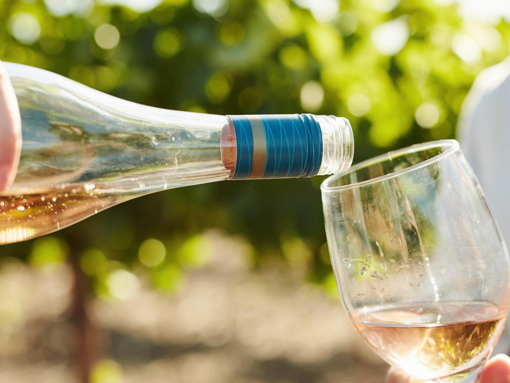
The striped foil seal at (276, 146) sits 407 mm from the camera.
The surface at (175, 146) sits 468 mm from the camera.
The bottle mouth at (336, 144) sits 429 mm from the camera.
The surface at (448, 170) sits 439 mm from the camera.
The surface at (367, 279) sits 443 mm from the camera.
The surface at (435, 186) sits 435 mm from the camera.
